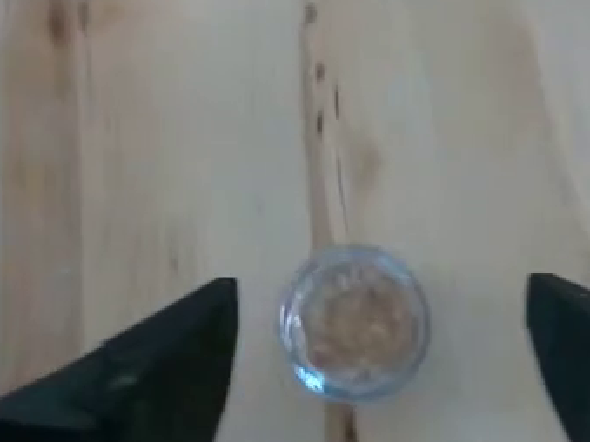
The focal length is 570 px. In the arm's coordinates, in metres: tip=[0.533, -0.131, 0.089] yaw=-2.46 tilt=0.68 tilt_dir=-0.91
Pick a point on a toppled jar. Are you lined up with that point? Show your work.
Toppled jar: at (354, 317)
Where the gripper would land, going straight down: (351, 340)
Gap right in the image: about 0.001 m
Gap up in the image: about 0.008 m
Image right, in the arm's axes = (cos(yaw), sin(yaw)) = (cos(-2.46), sin(-2.46)) = (-0.777, -0.630)
Image up, in the arm's axes = (-sin(yaw), cos(yaw)) = (0.630, -0.777)
Move = gap right * image right + gap up * image up = 0.001 * (-0.777, -0.630) + 0.008 * (0.630, -0.777) = (0.004, -0.007) m
Target = tip + move = (0.533, -0.131) + (0.004, -0.007) = (0.537, -0.138) m
Length of the move = sqrt(0.004^2 + (-0.007)^2) = 0.008 m
Lined up (within 0.02 m)? 0.008 < 0.02, so yes
